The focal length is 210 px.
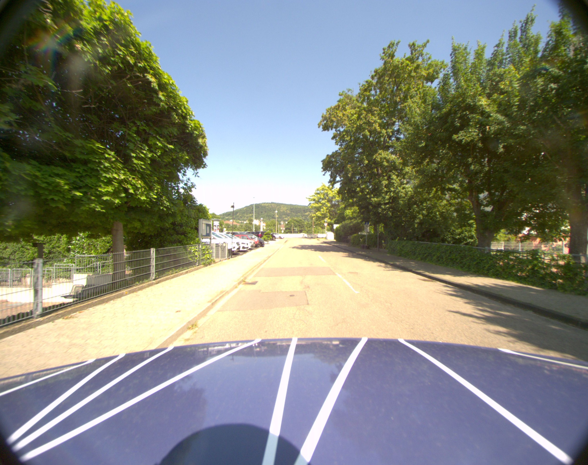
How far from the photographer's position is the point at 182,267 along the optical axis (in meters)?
8.63

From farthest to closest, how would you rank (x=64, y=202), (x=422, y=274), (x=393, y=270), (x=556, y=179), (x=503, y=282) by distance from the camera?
(x=393, y=270), (x=422, y=274), (x=503, y=282), (x=556, y=179), (x=64, y=202)

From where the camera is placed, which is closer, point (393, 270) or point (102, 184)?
point (102, 184)

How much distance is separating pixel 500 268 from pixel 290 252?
13874mm

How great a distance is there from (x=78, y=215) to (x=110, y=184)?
81cm

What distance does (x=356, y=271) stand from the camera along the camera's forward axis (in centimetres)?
1159

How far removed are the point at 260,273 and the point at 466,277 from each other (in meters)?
8.35

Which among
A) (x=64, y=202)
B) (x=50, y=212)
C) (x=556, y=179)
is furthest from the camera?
(x=556, y=179)

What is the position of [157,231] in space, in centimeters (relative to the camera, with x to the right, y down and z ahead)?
(-425, -12, 637)

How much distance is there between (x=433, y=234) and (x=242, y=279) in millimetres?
12471

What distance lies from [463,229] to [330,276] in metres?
6.03

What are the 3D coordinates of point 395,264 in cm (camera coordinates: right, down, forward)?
(671, 197, 1385)

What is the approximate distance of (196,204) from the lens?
874 cm

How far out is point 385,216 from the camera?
15898 millimetres

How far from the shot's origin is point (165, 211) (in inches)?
233

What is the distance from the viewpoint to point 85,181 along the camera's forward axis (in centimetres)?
399

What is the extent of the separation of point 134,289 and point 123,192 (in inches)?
105

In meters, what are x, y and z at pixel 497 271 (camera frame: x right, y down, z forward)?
(6.85, 1.23, 6.99)

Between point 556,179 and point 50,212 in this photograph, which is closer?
point 50,212

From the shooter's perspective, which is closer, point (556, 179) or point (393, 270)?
point (556, 179)

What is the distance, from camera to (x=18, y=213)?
306 centimetres

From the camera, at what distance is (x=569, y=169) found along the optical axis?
5722mm

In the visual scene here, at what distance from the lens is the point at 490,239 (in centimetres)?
804
